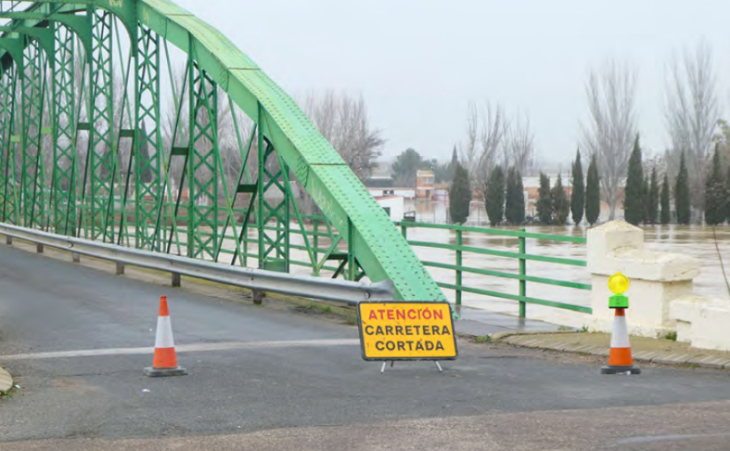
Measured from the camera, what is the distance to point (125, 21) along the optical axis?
21.4 m

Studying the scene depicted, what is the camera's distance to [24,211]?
2977cm

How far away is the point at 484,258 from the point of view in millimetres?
39415

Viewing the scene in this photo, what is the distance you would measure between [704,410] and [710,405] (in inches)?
8.7

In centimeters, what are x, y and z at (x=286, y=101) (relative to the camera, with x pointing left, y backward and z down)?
(122, -1761, -191)

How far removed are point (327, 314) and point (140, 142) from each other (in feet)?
28.1

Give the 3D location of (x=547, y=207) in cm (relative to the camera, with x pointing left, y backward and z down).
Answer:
(-1109, -6934, -110)

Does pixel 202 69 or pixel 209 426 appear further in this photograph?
pixel 202 69

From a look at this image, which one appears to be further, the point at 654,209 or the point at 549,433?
the point at 654,209

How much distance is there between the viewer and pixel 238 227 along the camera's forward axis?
175 feet

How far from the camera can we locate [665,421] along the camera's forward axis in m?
8.12

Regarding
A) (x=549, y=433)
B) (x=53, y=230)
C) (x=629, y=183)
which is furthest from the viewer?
(x=629, y=183)

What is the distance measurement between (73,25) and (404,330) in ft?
54.2

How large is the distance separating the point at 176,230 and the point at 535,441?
1469 cm

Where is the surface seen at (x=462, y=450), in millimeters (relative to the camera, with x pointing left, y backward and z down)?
(-618, -7247, 1428)

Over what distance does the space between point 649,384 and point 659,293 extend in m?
2.82

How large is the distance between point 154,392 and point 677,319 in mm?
5590

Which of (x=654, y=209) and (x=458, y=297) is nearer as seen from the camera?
(x=458, y=297)

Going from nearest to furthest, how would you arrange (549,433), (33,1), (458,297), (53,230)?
(549,433) → (458,297) → (33,1) → (53,230)

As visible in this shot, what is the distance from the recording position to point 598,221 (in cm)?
7538

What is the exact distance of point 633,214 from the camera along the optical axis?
66635 millimetres

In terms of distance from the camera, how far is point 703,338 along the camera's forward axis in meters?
11.5

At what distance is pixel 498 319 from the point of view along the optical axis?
15371mm
